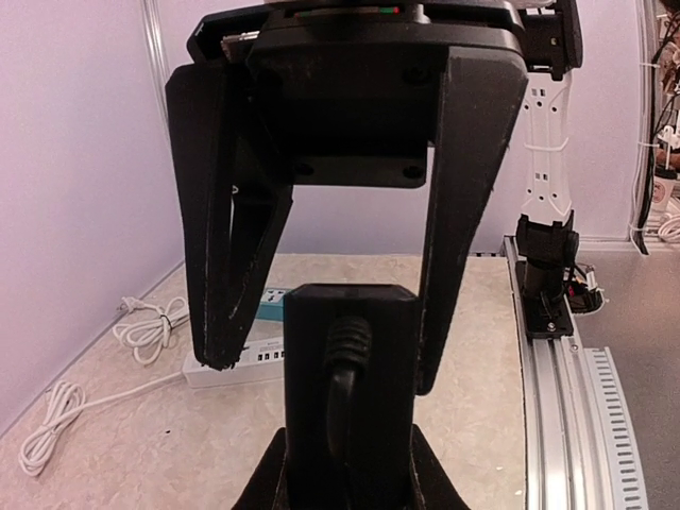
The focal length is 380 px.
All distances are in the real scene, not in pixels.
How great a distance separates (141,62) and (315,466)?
92.4 centimetres

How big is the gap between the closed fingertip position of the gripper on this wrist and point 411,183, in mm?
89

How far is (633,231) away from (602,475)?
553 millimetres

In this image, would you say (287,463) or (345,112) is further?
(345,112)

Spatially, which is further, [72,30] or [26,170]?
[72,30]

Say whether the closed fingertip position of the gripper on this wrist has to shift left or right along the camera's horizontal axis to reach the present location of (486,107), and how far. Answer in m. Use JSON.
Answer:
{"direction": "right", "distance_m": 0.030}

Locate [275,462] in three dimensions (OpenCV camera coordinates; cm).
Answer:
(-1.4, 4.4, 7.1)

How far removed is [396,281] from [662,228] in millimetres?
627

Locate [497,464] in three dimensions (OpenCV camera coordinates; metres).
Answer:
(0.156, 0.208, 0.311)

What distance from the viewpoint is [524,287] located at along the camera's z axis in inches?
20.85

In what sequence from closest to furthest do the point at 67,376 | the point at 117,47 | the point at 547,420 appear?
the point at 547,420 < the point at 67,376 < the point at 117,47

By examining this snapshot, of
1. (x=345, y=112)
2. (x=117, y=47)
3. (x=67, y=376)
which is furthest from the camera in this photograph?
(x=117, y=47)

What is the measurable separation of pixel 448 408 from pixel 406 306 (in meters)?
0.377

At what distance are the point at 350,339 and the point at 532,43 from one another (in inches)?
15.75

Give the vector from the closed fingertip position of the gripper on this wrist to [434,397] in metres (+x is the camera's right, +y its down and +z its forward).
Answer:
(0.107, 0.115, 0.313)

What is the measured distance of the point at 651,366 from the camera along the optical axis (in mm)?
354

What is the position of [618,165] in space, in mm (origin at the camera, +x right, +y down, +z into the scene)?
(539, -175, 576)

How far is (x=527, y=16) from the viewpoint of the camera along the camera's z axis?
0.984 feet

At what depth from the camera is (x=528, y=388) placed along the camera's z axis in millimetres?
387

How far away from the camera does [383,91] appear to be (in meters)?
0.091

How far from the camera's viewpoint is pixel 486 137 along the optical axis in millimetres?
73

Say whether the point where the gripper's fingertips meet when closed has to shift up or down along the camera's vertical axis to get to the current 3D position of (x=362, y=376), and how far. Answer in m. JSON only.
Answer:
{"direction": "up", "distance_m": 0.029}

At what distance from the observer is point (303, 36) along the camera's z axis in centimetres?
8.0

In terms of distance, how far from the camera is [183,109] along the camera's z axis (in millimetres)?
86

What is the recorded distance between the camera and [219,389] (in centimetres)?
46.5

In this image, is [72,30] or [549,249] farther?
[72,30]

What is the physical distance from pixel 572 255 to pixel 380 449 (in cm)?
47.9
